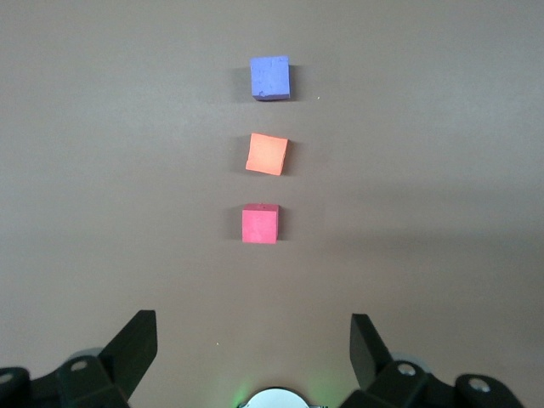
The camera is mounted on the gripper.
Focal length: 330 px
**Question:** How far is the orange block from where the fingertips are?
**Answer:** 0.418 meters

